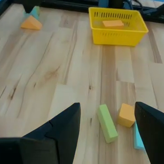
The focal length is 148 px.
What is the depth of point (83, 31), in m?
0.449
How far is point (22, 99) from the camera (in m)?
0.288
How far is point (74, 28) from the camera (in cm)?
45.2
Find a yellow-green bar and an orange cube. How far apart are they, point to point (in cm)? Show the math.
Yellow-green bar: at (107, 123), depth ≈ 24.9 cm
Orange cube: at (127, 114), depth ≈ 26.1 cm
Gap across the image ≈ 3.8 cm
Depth gap = 26.1 − 24.9 = 1.2 cm
Straight-line distance = √(gap across the image² + depth gap²) = √(3.8² + 1.2²) = 4.0 cm
